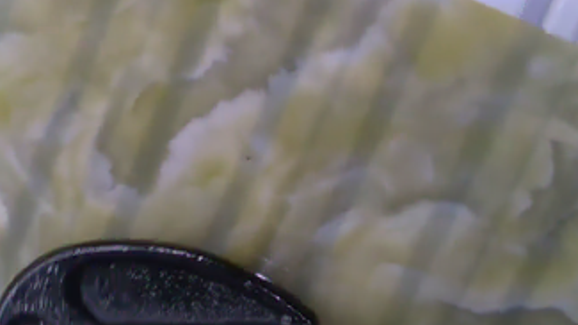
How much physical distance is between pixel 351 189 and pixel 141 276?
9.0 cm

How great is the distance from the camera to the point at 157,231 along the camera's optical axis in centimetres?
33.0

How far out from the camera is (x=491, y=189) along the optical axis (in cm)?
31.5

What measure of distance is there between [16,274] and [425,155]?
177mm

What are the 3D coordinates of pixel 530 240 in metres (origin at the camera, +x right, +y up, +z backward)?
(0.095, -0.031, -0.315)

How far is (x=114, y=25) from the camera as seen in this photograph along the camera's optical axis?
0.326m

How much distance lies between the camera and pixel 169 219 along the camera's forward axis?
32.9cm

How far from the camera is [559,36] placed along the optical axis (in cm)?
31.1

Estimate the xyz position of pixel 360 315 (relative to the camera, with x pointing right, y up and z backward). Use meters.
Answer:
(0.029, -0.062, -0.323)

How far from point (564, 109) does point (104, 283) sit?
19.1 centimetres

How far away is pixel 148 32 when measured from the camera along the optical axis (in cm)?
32.5

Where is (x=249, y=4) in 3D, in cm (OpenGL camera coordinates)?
(-1.5, 6.2, -32.1)

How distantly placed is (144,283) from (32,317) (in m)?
0.049

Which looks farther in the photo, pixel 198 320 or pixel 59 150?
pixel 59 150

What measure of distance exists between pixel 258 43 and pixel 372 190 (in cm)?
7.4

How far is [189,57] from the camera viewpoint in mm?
324

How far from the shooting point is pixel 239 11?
0.321m

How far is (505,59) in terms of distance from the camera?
12.29 inches

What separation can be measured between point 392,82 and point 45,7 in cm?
14.3
